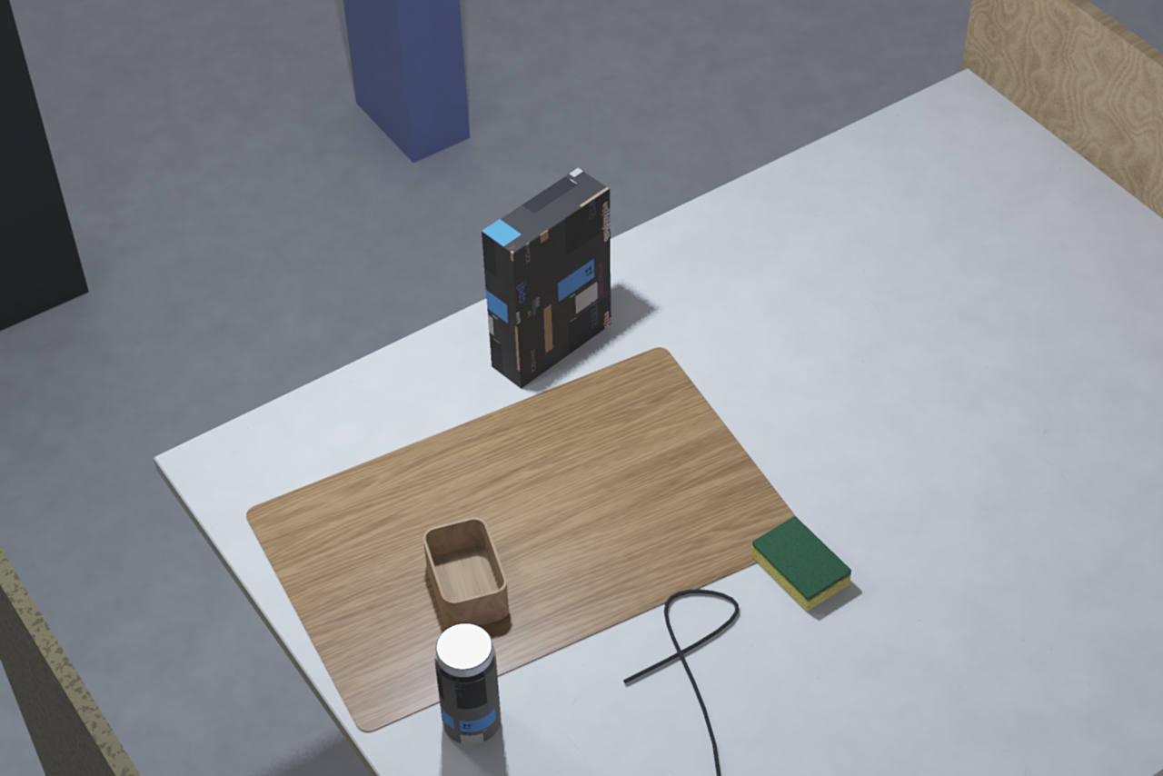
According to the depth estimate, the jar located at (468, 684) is 2.1 m from the camera.
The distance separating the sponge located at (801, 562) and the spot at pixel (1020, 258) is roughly 0.6 m.
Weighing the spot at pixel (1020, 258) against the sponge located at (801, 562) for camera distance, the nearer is the sponge located at (801, 562).
